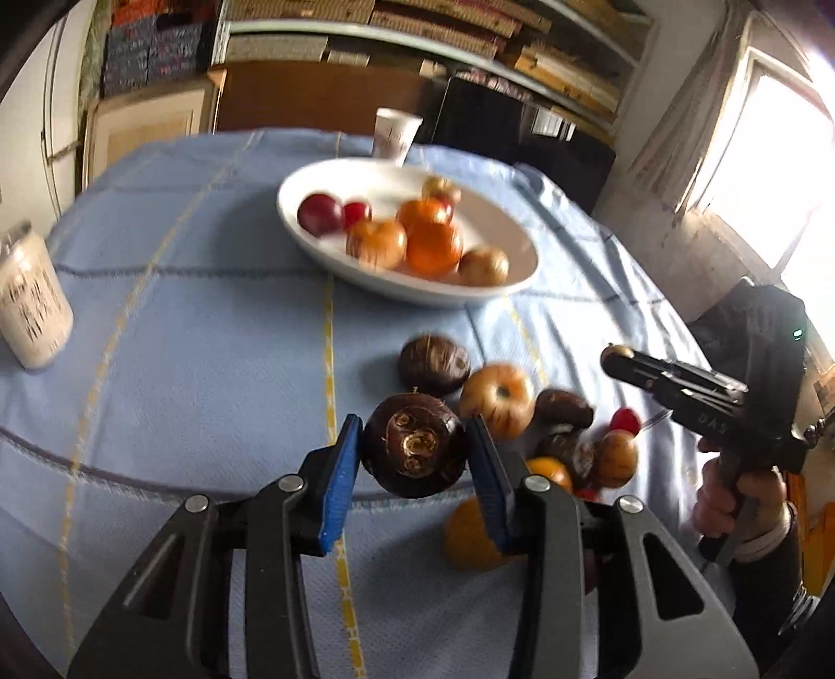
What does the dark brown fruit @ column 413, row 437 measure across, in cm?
3.6 cm
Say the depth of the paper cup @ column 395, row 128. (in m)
0.400 m
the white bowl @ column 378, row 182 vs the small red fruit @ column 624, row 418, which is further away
the white bowl
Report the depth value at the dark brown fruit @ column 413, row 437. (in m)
0.105 m
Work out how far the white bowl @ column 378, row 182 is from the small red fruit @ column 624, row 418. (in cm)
35.7 cm
